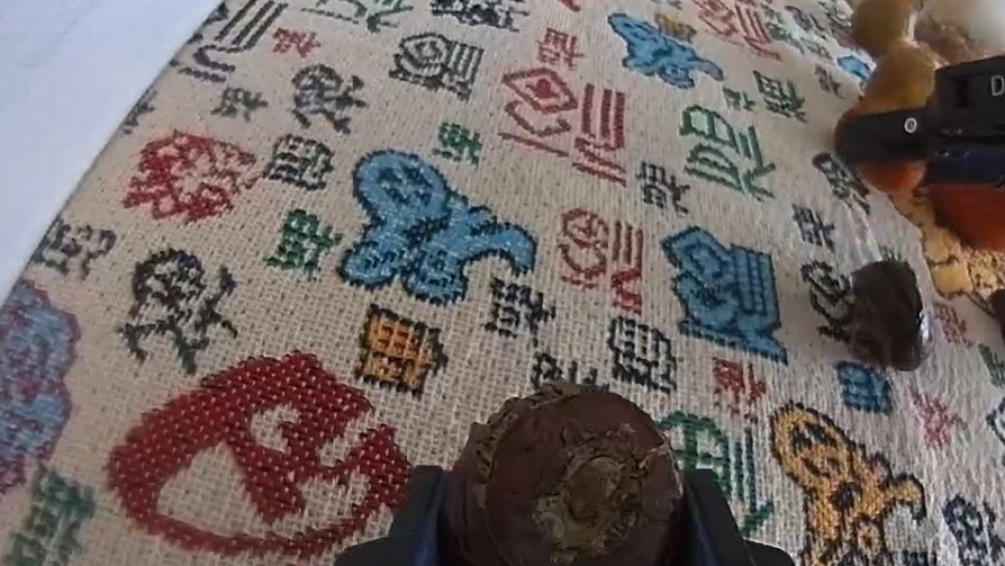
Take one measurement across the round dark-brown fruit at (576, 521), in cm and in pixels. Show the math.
Real size ≈ 3.6 cm
Opposite edges: (445, 499), (681, 540)
Size in pixels = sqrt((681 - 445)^2 + (540 - 499)^2) = 240 px
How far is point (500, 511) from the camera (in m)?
0.095
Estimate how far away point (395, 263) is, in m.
0.195
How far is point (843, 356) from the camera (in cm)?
23.2
